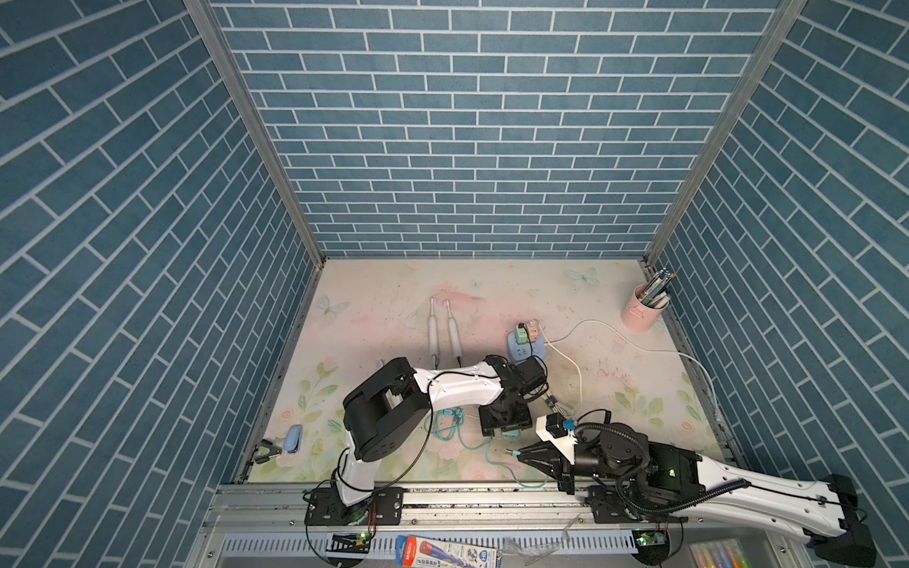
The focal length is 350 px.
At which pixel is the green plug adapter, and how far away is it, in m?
(521, 337), 0.949 m
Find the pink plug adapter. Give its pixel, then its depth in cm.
(533, 325), 96.1 cm
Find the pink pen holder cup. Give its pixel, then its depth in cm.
(645, 304), 100.1 cm
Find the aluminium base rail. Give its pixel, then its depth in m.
(522, 519), 0.742 m
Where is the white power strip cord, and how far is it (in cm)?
(628, 337), 103.6 cm
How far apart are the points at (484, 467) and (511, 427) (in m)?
0.133
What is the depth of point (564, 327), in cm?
105.2
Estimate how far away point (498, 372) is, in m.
0.634
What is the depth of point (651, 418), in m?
0.883
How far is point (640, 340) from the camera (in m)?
1.026
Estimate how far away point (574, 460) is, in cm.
61.1
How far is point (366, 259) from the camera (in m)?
1.274
